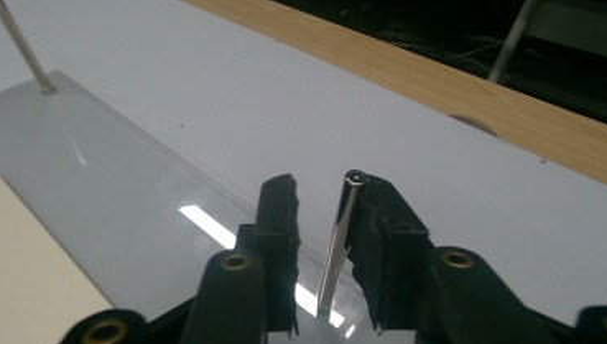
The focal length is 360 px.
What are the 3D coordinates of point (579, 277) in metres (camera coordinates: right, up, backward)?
(0.117, -0.045, -0.153)

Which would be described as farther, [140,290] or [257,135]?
[257,135]

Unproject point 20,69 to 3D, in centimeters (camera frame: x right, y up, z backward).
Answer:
(-19.3, 6.9, -23.7)

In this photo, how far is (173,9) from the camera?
0.317 metres

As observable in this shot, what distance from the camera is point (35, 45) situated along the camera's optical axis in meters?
0.261

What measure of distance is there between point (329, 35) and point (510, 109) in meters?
0.168

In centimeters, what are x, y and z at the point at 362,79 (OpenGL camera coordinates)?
(4.1, 6.4, -25.2)

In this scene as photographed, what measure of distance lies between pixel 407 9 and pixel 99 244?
1771 millimetres

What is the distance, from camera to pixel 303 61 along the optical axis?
26.5cm

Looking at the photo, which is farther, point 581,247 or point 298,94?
point 298,94

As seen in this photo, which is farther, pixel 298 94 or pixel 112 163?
pixel 298 94

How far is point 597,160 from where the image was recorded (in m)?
0.232

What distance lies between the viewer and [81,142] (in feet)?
0.624

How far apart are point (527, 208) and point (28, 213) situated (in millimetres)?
235

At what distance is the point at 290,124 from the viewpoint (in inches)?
8.39

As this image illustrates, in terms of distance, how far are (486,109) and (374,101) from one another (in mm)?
95

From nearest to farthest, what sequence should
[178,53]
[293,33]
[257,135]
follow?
[257,135] → [178,53] → [293,33]

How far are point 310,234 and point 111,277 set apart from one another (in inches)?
3.27

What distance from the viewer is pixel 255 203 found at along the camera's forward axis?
169 millimetres

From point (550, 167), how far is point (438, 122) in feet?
0.211

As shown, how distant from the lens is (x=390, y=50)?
0.327 metres

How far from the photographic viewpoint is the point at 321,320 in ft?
0.433

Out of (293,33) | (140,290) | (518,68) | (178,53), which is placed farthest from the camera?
(518,68)
